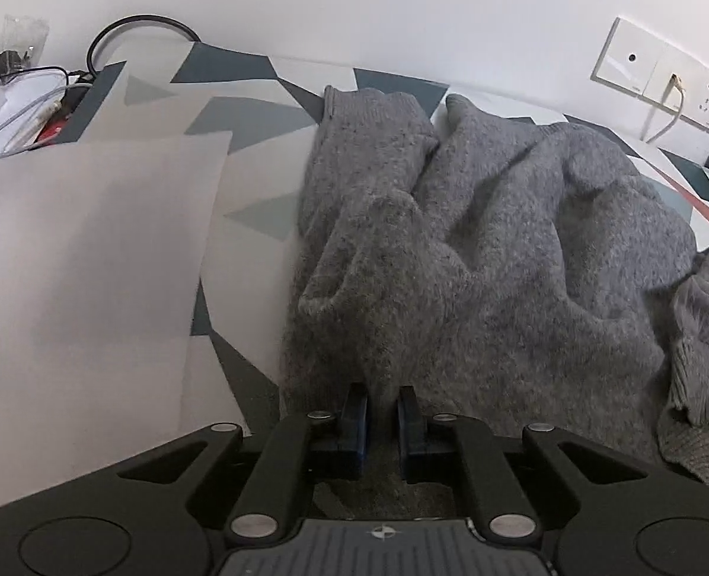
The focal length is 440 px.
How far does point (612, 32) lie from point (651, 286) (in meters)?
0.385

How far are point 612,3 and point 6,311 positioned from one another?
637 mm

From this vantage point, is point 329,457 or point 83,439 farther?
point 83,439

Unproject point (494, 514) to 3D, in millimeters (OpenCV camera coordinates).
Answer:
(21, 35, 60)

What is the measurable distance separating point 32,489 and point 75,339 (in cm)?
7.9

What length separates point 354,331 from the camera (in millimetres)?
148

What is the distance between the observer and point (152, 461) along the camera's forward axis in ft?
0.256

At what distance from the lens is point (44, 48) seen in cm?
37.2

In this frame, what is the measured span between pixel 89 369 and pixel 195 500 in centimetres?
14.9

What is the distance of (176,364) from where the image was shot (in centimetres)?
19.0

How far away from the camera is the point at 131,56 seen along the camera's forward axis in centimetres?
37.8

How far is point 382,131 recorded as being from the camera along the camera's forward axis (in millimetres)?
320

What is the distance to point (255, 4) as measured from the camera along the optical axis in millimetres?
390

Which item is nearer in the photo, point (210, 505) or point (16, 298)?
point (210, 505)

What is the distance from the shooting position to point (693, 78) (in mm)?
432

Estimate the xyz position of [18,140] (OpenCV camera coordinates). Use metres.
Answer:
(-0.315, -0.137, 0.303)

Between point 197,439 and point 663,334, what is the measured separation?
241mm

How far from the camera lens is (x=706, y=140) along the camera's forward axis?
0.510 metres

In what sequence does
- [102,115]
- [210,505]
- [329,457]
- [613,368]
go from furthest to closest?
[102,115], [613,368], [329,457], [210,505]

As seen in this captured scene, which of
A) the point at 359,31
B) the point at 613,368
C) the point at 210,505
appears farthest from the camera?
the point at 359,31

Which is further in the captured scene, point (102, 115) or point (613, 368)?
point (102, 115)

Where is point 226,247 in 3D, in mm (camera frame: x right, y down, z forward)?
(-72, -23, 242)

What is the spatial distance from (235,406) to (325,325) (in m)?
0.064
